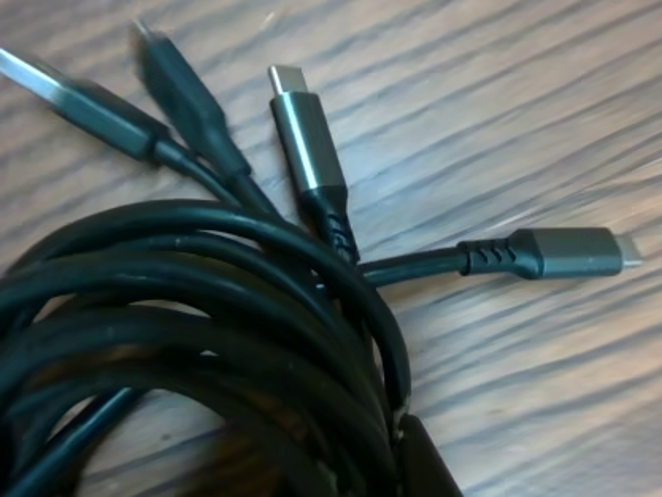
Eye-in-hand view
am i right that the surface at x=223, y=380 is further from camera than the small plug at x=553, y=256 no
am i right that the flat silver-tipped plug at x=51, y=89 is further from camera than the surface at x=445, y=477 yes
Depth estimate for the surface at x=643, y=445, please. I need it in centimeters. roughly 11cm
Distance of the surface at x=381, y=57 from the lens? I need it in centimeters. roughly 12cm
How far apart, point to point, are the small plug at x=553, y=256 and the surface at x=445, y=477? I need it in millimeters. roughly 59mm
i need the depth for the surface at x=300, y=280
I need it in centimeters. roughly 10cm
